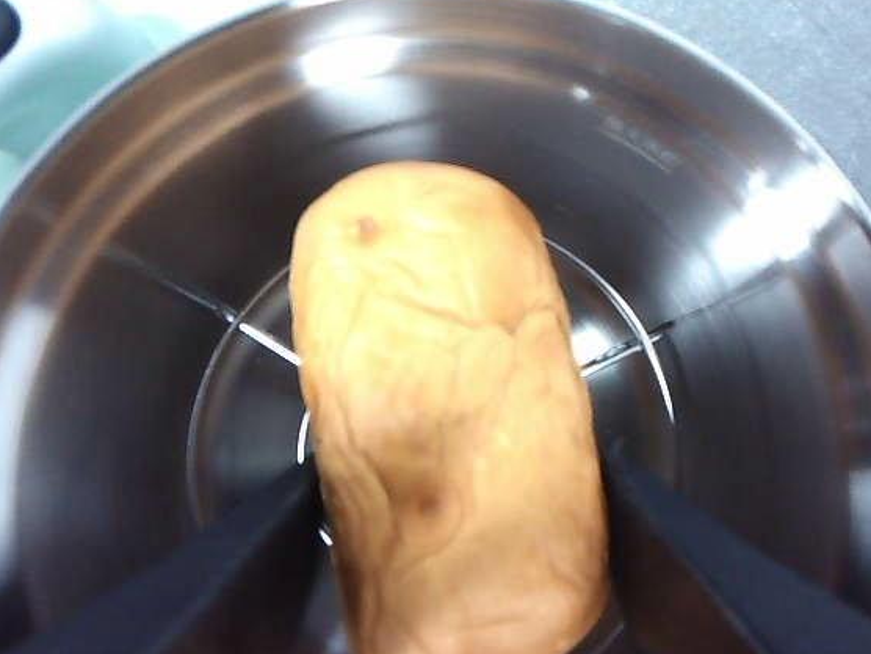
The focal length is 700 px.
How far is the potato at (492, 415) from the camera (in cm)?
10.5
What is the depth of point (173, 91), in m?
0.110
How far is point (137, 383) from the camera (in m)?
0.134
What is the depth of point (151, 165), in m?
0.115
